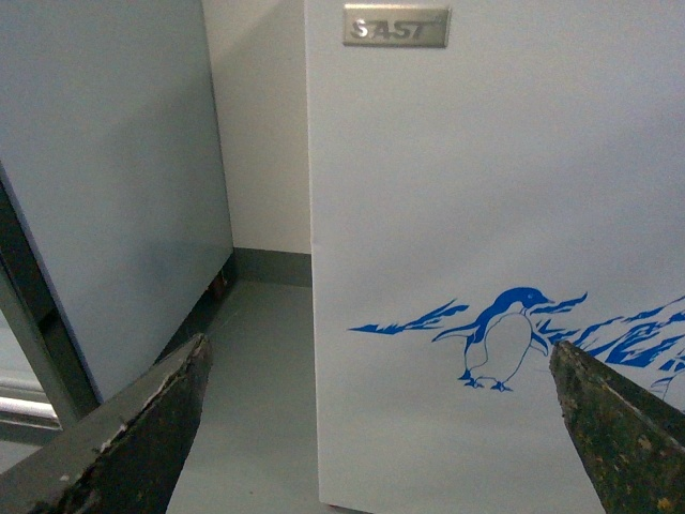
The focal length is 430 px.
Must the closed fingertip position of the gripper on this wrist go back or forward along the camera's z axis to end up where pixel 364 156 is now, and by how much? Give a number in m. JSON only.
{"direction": "forward", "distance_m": 0.226}

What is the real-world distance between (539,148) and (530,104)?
33 mm

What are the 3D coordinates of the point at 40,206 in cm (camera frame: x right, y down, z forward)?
(-36.8, -6.9, 51.6)

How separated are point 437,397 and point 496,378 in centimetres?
6.4

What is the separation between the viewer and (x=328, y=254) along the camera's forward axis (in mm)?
378

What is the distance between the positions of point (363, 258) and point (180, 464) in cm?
29.7

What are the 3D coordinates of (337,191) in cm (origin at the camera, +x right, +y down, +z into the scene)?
(-0.4, -5.8, 34.7)

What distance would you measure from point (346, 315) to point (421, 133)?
182 millimetres

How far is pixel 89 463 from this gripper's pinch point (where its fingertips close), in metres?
0.061

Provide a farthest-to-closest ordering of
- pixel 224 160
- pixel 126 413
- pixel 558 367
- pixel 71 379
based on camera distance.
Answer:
pixel 224 160 → pixel 71 379 → pixel 558 367 → pixel 126 413

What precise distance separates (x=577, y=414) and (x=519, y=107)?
260 millimetres

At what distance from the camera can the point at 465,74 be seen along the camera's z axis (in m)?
0.288

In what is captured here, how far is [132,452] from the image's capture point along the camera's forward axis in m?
0.069

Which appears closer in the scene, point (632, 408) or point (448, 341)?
point (632, 408)

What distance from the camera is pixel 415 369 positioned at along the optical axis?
1.401 ft

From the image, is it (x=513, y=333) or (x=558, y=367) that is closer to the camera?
(x=558, y=367)

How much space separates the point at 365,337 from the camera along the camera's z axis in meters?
0.417

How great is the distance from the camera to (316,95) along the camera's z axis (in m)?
0.314

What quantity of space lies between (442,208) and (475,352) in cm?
15.1

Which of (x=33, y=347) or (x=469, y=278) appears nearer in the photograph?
(x=469, y=278)

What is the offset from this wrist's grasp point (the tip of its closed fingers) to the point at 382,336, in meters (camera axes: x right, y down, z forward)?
(0.030, 0.050, 0.311)

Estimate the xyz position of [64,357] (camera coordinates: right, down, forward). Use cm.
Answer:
(-38.3, 13.0, 58.5)

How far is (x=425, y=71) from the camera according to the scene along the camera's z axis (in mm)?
291

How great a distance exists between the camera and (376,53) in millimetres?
292

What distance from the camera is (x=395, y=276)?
1.238 ft

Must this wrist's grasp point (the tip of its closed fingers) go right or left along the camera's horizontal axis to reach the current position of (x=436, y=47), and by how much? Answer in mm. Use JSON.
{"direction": "right", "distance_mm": 54}

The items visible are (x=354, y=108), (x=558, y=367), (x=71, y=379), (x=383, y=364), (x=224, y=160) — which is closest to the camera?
(x=558, y=367)
